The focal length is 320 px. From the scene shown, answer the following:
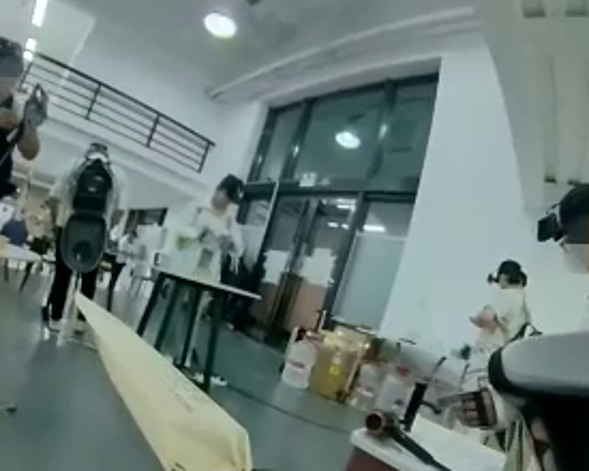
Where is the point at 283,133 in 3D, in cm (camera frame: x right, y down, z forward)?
(-18.6, -202.3, 649.4)

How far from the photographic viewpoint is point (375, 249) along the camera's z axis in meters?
4.483

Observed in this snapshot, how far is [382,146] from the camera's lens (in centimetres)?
504.0

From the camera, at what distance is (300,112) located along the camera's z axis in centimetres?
634.4

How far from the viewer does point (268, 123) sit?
22.476 feet

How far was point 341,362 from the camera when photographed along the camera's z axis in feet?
10.149

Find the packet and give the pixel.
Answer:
(163, 401)

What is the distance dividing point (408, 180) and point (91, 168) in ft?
12.485

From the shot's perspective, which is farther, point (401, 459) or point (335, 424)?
point (335, 424)

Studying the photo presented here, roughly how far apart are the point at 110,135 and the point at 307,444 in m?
6.146

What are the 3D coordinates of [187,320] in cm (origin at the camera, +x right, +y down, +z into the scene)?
(-81.2, 63.1, 230.4)

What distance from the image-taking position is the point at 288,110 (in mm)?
6655

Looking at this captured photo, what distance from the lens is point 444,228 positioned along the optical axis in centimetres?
362.2

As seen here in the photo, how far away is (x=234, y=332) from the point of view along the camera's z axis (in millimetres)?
4941

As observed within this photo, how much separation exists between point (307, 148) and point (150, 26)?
394.1cm

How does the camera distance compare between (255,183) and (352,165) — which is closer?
(352,165)

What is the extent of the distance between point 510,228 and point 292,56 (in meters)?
4.575

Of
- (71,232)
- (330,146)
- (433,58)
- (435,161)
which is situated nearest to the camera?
(71,232)
